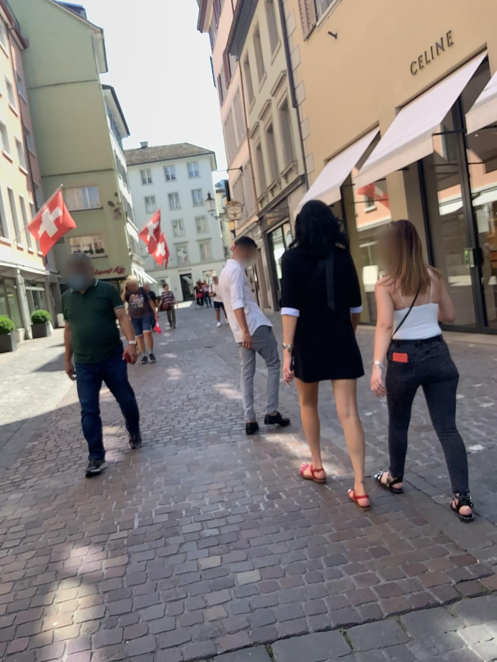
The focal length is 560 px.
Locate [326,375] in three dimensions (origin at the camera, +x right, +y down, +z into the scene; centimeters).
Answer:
(43, 26, 312)

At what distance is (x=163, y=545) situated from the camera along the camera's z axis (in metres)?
2.84

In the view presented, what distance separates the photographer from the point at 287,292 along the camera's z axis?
9.97 ft

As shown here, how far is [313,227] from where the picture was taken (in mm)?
3029

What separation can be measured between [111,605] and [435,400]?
182cm

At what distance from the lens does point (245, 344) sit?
4.84 meters

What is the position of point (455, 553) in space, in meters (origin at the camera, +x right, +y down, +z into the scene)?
(0.92, 1.00, 2.47)

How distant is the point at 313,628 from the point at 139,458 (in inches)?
102

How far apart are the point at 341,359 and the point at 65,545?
182cm

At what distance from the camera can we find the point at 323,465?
12.3 feet

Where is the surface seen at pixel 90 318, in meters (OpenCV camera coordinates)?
(-1.26, -0.09, 4.39)

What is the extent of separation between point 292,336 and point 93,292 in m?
2.05

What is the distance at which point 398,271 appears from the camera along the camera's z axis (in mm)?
2932

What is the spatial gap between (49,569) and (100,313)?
6.84ft

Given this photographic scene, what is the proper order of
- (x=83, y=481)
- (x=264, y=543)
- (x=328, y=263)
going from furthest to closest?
(x=83, y=481) → (x=328, y=263) → (x=264, y=543)

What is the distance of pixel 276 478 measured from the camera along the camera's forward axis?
11.9 feet

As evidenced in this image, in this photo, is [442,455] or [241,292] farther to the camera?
[241,292]

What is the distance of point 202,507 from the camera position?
3.29m

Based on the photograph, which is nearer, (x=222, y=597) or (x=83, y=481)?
(x=222, y=597)

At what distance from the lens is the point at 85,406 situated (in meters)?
4.35

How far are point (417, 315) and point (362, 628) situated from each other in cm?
155

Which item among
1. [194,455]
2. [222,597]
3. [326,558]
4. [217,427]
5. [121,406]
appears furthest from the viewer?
[217,427]

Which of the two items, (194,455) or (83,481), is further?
(194,455)
